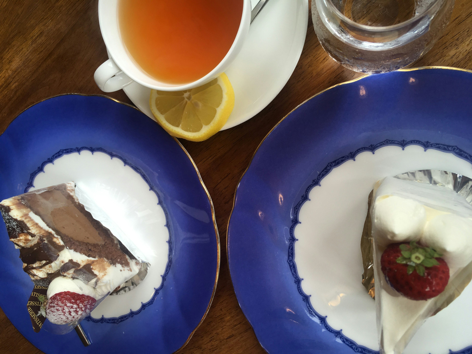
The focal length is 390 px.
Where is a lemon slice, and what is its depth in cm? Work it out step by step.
Position in the image: (194, 109)
Edge pixels: (156, 117), (234, 100)
Size in the image = sqrt((234 - 156)^2 + (117 - 100)^2) = 80 px
Physical size ≈ 5.3 cm
Distance from the camera = focal length * physical size / size in the image = 390 * 5.3 / 80 = 25.8 cm
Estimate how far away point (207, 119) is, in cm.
25.1
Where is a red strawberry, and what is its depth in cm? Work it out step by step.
Position in the image: (414, 270)
Edge pixels: (382, 255), (445, 285)
Size in the image = sqrt((445 - 382)^2 + (285 - 255)^2) = 70 px
Physical size ≈ 3.8 cm
Distance from the camera = focal length * physical size / size in the image = 390 * 3.8 / 70 = 21.2 cm
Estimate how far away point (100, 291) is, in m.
0.254
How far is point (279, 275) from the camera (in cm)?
27.1
